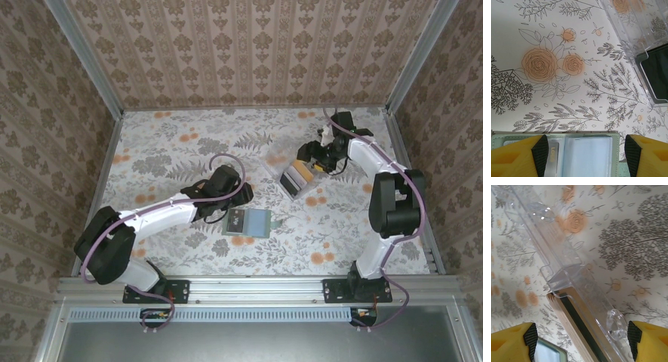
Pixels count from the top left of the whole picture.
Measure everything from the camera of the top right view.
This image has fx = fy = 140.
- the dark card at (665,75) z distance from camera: 211 mm
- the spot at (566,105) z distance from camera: 178 mm
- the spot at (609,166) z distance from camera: 194 mm
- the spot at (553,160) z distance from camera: 156 mm
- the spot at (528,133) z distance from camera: 157 mm
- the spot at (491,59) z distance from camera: 147 mm
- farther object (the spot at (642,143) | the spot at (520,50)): the spot at (520,50)
